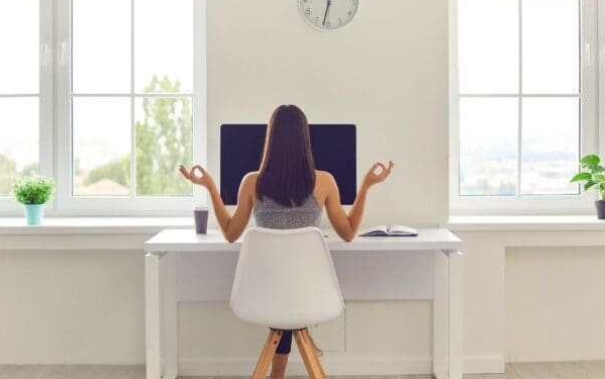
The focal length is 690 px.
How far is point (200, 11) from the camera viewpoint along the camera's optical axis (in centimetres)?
359

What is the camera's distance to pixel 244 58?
10.8 feet

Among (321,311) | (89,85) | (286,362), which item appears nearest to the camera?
(321,311)

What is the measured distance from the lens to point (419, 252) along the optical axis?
3.32 metres

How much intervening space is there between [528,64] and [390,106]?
3.01 ft

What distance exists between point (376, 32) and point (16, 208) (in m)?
2.08

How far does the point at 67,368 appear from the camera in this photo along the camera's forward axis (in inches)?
133

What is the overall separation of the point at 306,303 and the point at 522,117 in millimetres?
1883

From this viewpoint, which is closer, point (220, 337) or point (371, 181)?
point (371, 181)

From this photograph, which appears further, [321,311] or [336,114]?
[336,114]

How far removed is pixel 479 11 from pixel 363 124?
98 cm

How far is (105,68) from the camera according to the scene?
362cm

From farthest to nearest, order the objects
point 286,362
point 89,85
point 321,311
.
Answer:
1. point 89,85
2. point 286,362
3. point 321,311

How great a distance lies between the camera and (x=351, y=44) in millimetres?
3302

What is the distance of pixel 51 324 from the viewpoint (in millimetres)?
3416

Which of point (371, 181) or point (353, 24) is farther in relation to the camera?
point (353, 24)

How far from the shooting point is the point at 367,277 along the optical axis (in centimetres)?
332

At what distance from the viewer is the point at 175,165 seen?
363 centimetres

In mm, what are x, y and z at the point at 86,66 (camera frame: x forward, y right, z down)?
(3610, -1147, -654)

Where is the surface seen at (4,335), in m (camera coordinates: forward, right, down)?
(3.42, -1.50, 0.73)

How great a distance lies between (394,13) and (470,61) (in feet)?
2.04

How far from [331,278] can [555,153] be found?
1.82m

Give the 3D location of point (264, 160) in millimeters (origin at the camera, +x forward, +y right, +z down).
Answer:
(2665, -150, -114)
